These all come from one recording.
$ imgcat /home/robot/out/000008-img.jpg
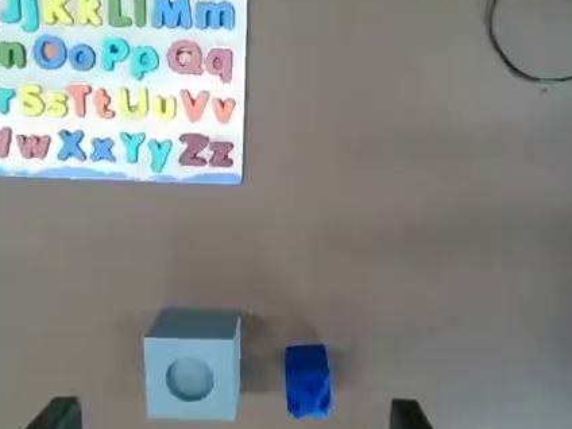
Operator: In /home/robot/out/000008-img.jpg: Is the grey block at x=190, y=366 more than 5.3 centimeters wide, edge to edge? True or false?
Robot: true
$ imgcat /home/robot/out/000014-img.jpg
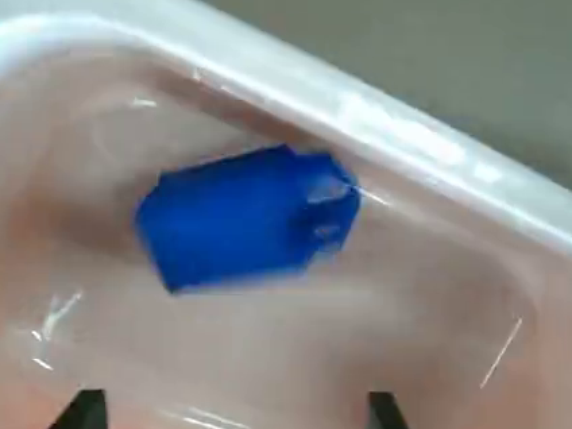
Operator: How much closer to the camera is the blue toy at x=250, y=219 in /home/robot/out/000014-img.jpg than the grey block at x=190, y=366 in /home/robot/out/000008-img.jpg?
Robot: 28.8 centimeters
